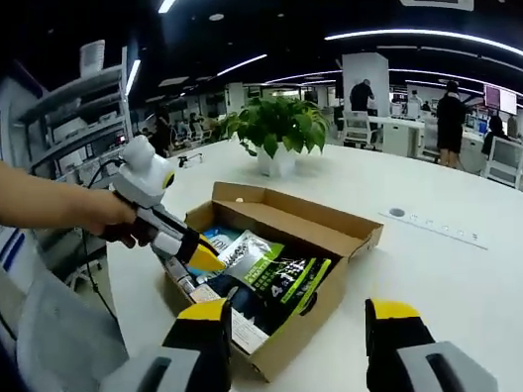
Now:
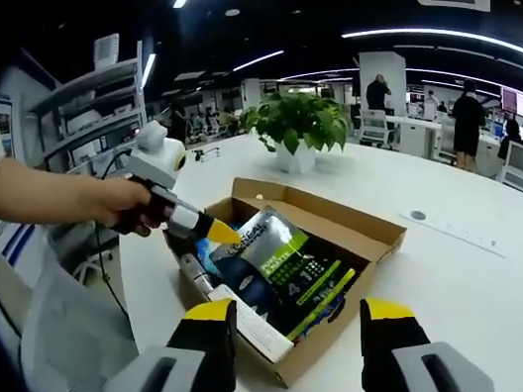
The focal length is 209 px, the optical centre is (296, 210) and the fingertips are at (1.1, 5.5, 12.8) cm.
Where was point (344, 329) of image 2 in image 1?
[323, 324]
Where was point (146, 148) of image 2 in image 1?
[133, 168]
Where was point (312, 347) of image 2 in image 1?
[289, 340]
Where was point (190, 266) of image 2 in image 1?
[174, 269]
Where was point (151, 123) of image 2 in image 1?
[137, 138]
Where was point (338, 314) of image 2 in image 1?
[311, 308]
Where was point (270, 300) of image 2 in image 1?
[255, 305]
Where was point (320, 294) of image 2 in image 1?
[300, 291]
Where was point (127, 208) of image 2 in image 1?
[114, 223]
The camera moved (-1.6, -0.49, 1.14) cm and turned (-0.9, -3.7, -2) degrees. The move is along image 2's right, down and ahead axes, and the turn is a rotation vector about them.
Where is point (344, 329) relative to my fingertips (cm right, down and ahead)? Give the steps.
Same point in image 1: (323, 324)
Lens distortion: too large to triangulate
Estimated depth ≈ 22.9 cm
Right of the camera ≈ 6.0 cm
Down from the camera ≈ 15.0 cm
From the fingertips = (right, down, depth) - fingertips = (6.0, 15.0, 22.9) - (1.1, 5.5, 12.8) = (4.9, 9.5, 10.1) cm
Between the fingers? no
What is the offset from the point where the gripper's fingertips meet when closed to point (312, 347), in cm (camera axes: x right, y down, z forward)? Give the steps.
Same point in image 1: (289, 340)
Lens distortion: too large to triangulate
Estimated depth ≈ 16.3 cm
Right of the camera ≈ 1.4 cm
Down from the camera ≈ 12.8 cm
From the fingertips = (right, down, depth) - fingertips = (1.4, 12.8, 16.3) - (1.1, 5.5, 12.8) = (0.3, 7.3, 3.5) cm
Between the fingers? no
